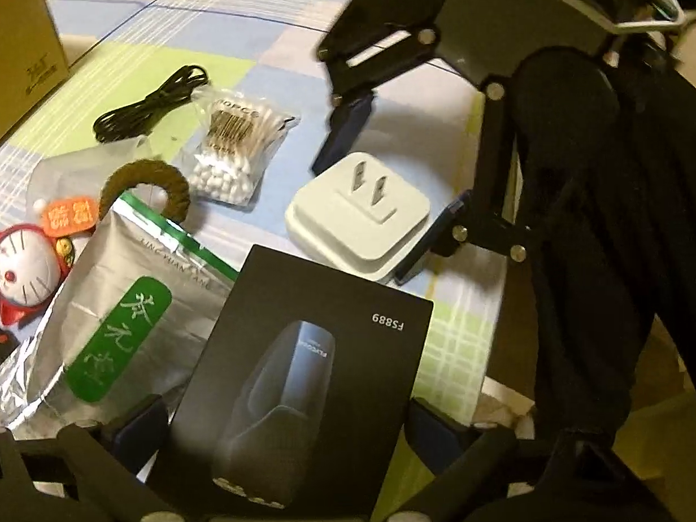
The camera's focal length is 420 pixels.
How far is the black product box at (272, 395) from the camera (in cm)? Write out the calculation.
Real span: about 7.8 cm
Edges: (195, 370), (397, 436)
Apparent span = sqrt((397 - 195)^2 + (436 - 370)^2) = 213 px
Distance from the camera = focal length * real span / apparent span = 420 * 7.8 / 213 = 15.4 cm
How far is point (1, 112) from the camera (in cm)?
25.2
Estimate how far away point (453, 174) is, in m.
0.25
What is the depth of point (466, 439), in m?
0.10
